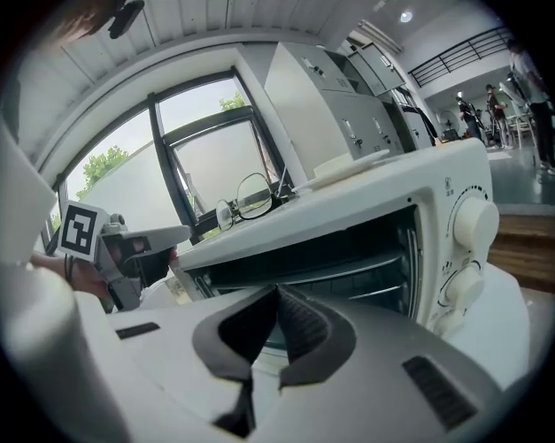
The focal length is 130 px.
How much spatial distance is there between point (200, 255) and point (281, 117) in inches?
40.41

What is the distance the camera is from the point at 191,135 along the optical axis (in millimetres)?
925

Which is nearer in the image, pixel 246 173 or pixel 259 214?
pixel 259 214

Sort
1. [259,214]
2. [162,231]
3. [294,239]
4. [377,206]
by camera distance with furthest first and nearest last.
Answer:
[162,231]
[259,214]
[294,239]
[377,206]

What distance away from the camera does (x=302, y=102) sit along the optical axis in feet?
1.869

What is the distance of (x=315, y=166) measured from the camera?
77.0 cm

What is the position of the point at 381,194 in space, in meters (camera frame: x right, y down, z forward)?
(0.062, -0.016, 0.067)

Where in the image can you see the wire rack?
[349, 271]

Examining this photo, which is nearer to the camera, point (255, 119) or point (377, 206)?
point (377, 206)

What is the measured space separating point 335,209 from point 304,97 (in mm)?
792

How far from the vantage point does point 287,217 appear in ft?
0.309

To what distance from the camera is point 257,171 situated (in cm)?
132.8

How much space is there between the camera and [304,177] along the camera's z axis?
94.0cm

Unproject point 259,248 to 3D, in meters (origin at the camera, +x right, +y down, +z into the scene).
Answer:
(-0.015, 0.022, 0.111)

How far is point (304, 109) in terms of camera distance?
0.592m

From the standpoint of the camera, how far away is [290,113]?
700 mm

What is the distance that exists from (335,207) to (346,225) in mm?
15

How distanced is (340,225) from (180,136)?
4.591 ft
